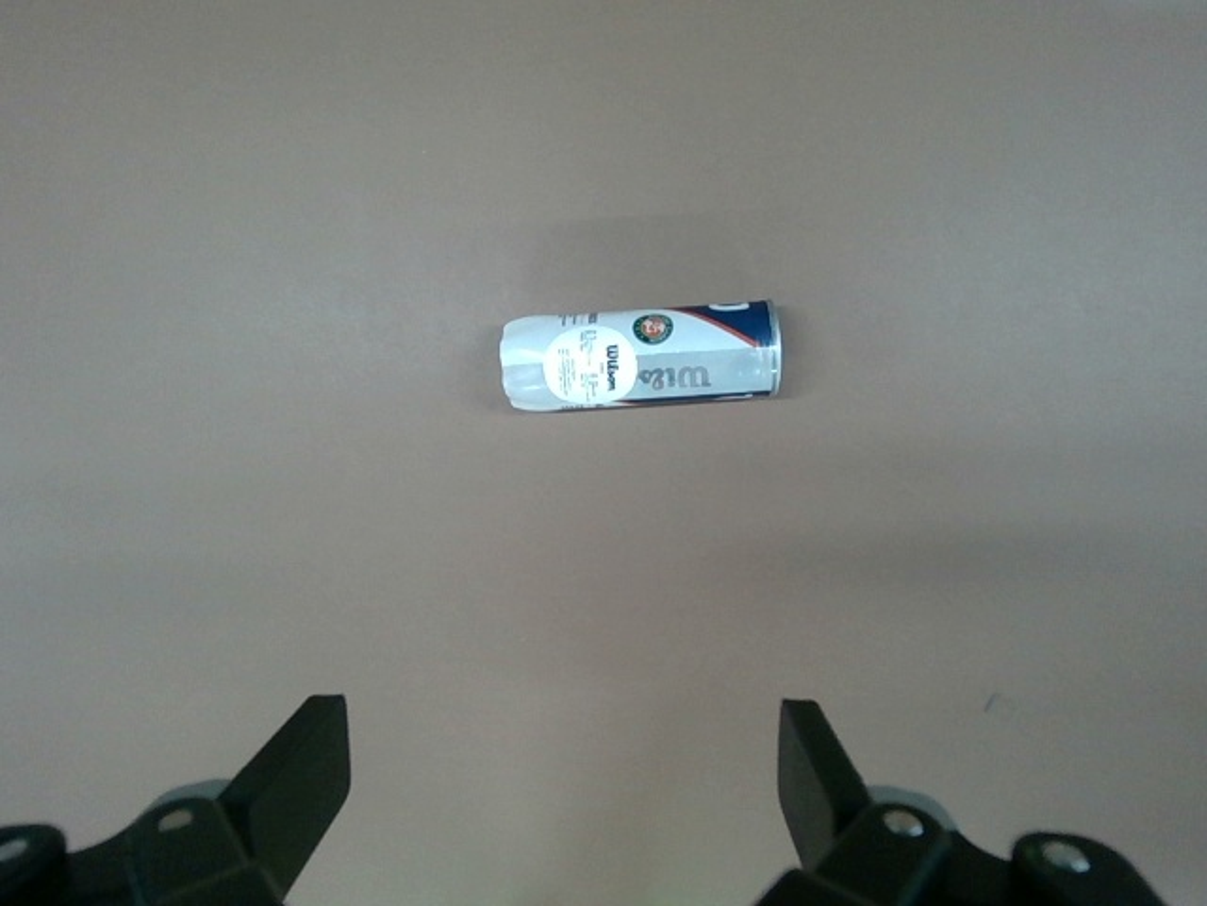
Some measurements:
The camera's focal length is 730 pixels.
Before I go further, how long is the can at [644, 357]? Answer: 21 centimeters
Tell me if the can at [644, 357] is wider than 14 centimeters. Yes or no? Answer: No
the depth at the can at [644, 357]? Answer: 55 centimeters
